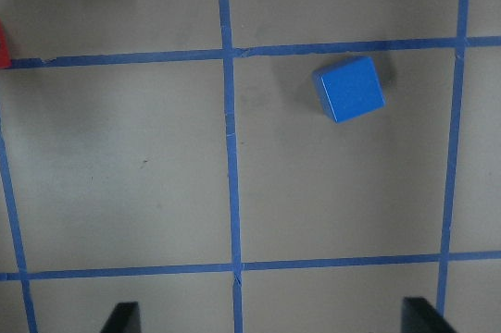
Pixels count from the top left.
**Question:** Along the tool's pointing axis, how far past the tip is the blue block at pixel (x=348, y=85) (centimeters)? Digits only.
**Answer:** 24.9

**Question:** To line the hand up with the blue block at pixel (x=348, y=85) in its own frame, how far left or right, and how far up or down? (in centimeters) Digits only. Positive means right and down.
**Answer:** [9.1, -9.4]

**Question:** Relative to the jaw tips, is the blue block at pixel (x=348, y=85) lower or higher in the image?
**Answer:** higher

